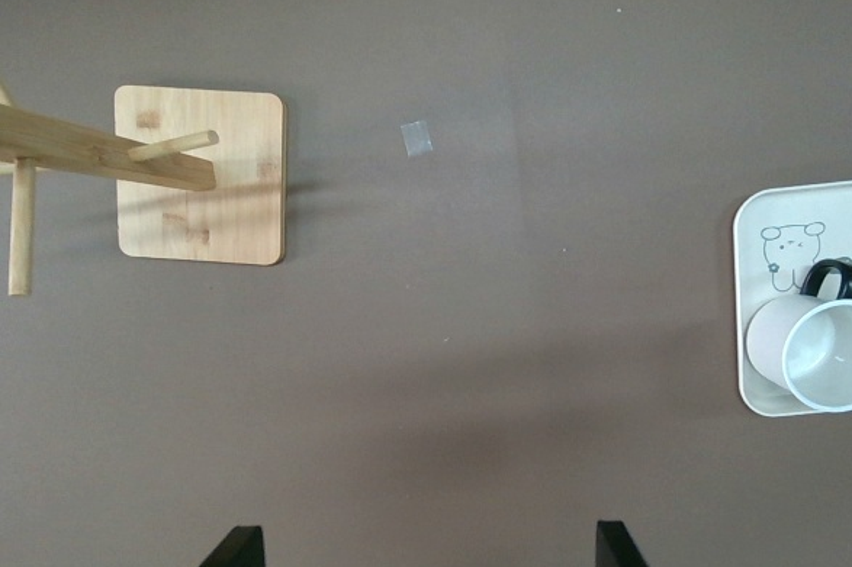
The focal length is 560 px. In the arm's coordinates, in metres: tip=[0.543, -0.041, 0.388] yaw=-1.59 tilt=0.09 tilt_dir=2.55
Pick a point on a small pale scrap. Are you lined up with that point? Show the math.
Small pale scrap: at (417, 139)
Going straight down, the gripper lands at: (479, 320)
Offset right in the picture ≈ -0.054 m
Offset up in the picture ≈ 0.173 m
Picture right, in the arm's axes = (cos(yaw), sin(yaw)) = (cos(-1.59), sin(-1.59)) = (-0.019, -1.000)
Picture up, in the arm's axes = (-sin(yaw), cos(yaw)) = (1.000, -0.019)
Move = offset right · picture right + offset up · picture up = -0.054 · (-0.019, -1.000) + 0.173 · (1.000, -0.019) = (0.174, 0.051) m
Target = tip + move = (0.543, -0.041) + (0.174, 0.051) = (0.717, 0.010) m
Distance to move = √(0.174² + 0.051²) = 0.181 m
Lined up (within 0.02 m)? 0.181 ≥ 0.02, so no
